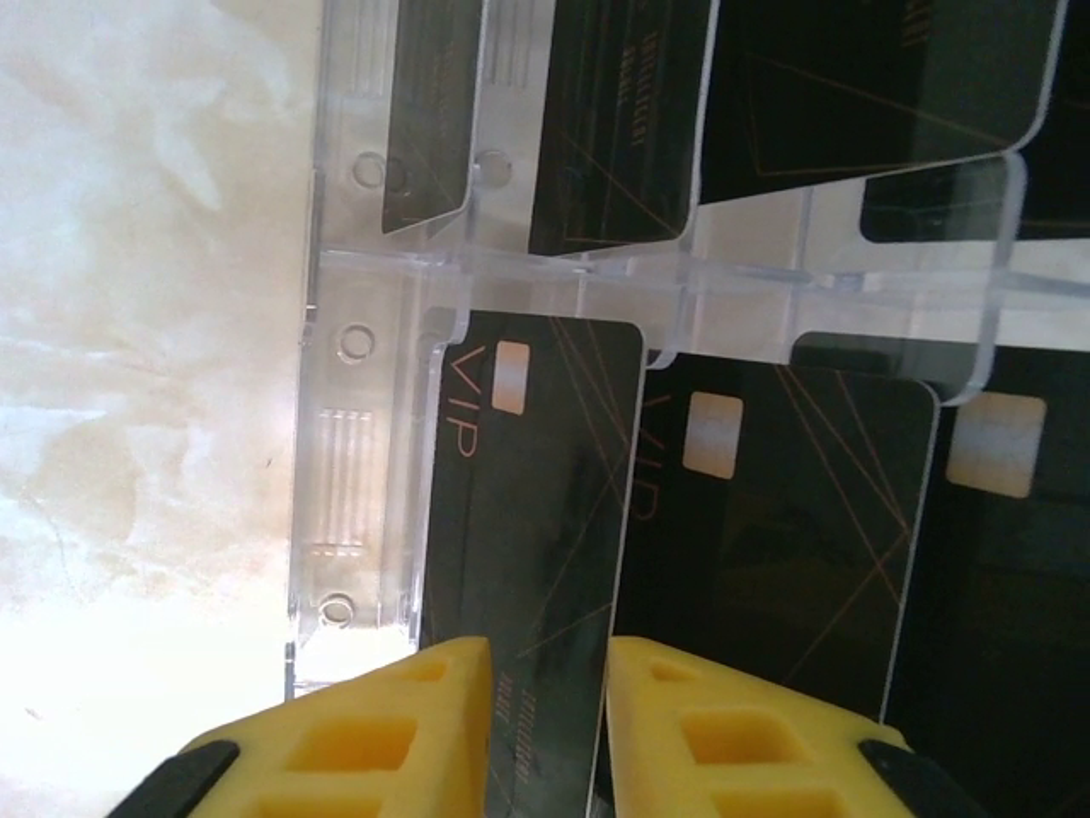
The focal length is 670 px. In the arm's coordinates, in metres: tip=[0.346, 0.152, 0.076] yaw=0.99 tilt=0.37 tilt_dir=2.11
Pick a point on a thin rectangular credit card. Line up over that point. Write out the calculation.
Thin rectangular credit card: pixel (539, 392)
Spot straight below the gripper: (545, 656)
Error right in the picture ≈ 0.001 m
Error up in the picture ≈ 0.037 m
Picture right, in the arm's axes = (cos(yaw), sin(yaw)) = (cos(0.99), sin(0.99)) = (0.549, 0.836)
Picture up, in the arm's axes = (-sin(yaw), cos(yaw)) = (-0.836, 0.549)
Move = error right × picture right + error up × picture up = 0.001 × (0.549, 0.836) + 0.037 × (-0.836, 0.549) = (-0.030, 0.021) m
New position = tip + move = (0.346, 0.152) + (-0.030, 0.021) = (0.316, 0.173) m
Length of the move = √((-0.030)² + 0.021²) = 0.037 m
Lined up already (within 0.02 m)? 0.037 ≥ 0.02, so no
